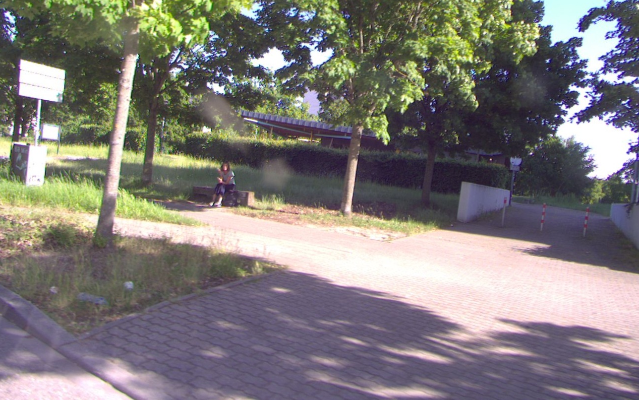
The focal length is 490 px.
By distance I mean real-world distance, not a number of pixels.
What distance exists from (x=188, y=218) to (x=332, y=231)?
3335 mm

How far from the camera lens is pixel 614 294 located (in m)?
7.51

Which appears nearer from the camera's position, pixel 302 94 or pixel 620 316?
pixel 620 316

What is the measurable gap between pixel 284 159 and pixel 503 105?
1626cm

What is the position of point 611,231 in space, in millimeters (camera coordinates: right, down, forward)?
(11084, 1136, 18317)

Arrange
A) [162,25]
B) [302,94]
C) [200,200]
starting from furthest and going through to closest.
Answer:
[200,200], [302,94], [162,25]

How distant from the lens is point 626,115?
639 inches

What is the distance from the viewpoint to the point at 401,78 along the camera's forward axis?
13.2 meters

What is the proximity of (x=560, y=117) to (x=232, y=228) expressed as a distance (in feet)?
46.1

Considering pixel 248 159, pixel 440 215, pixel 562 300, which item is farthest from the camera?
pixel 248 159

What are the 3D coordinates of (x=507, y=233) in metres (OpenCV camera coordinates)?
(5.70, 0.97, 14.72)

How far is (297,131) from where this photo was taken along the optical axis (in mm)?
40126

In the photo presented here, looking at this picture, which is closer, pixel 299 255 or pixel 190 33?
pixel 190 33

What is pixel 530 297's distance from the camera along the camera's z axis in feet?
22.1

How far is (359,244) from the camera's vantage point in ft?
31.8

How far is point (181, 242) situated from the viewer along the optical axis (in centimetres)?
734

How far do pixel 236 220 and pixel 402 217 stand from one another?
21.5ft

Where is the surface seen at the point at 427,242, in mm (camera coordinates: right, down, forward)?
(2434, 913, 10998)

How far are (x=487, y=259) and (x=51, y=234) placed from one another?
24.6 ft

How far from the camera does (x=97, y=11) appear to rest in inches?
229

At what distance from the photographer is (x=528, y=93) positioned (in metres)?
15.3

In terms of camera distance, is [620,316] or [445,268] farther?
[445,268]

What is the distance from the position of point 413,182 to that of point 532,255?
17.0 m
